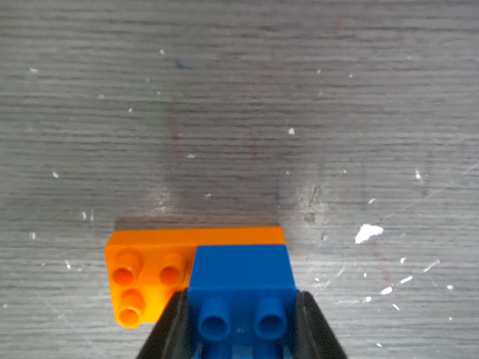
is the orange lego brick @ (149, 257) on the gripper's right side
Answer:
no
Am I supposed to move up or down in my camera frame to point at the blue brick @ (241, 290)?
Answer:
up
